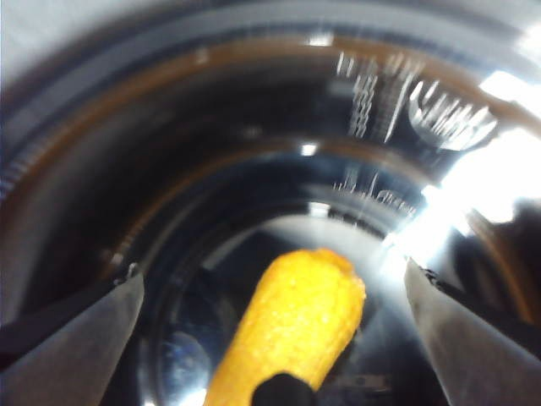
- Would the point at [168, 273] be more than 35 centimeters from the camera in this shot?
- no
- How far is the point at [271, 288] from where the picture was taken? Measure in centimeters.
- 14.4 centimeters
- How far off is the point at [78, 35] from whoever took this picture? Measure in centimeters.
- 13.1 centimeters
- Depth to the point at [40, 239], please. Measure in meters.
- 0.135 meters
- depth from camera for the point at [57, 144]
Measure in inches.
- 5.3 inches
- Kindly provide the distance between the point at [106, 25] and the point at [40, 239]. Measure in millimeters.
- 78 millimeters
